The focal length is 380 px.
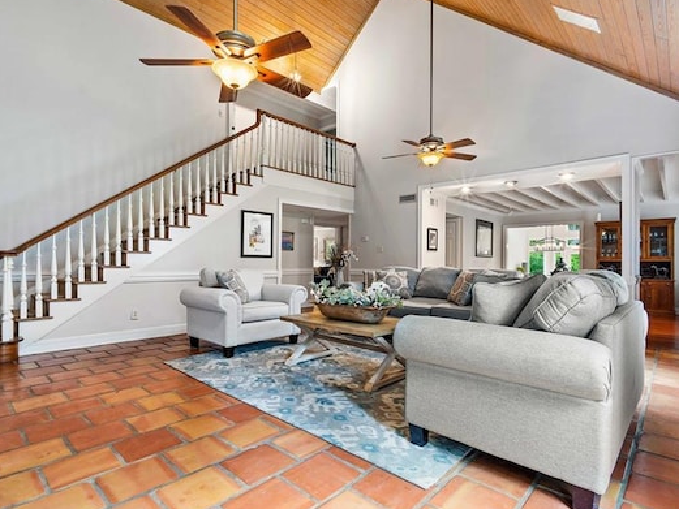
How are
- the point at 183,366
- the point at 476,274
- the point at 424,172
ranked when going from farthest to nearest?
1. the point at 424,172
2. the point at 476,274
3. the point at 183,366

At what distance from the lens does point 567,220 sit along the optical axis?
9279 millimetres

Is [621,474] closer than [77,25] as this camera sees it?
Yes

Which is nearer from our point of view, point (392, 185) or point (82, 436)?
point (82, 436)

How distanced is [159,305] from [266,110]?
4.92 metres

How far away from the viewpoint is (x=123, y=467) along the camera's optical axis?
1.78 m

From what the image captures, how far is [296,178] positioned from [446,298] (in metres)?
3.24

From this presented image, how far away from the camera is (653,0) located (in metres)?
2.57

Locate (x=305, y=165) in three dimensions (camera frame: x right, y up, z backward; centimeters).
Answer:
(-60, 159, -687)

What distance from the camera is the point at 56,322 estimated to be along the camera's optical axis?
13.2 ft

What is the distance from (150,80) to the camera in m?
5.84

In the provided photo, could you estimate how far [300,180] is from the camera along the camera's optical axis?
658 cm

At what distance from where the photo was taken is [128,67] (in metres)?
5.59

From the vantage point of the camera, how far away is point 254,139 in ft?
21.0

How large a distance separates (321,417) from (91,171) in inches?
193

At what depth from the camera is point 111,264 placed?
184 inches

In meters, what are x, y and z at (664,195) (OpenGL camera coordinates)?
(6.33, 1.14, -7.40)

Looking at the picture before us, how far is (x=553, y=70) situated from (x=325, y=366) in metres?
4.85

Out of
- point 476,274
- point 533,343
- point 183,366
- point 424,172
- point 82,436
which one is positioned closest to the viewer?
point 533,343

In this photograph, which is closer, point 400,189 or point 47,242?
point 47,242

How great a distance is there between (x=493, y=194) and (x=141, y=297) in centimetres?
648

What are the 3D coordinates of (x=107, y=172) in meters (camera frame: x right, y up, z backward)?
(-3.26, 1.16, -5.40)

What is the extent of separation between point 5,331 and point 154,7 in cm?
500
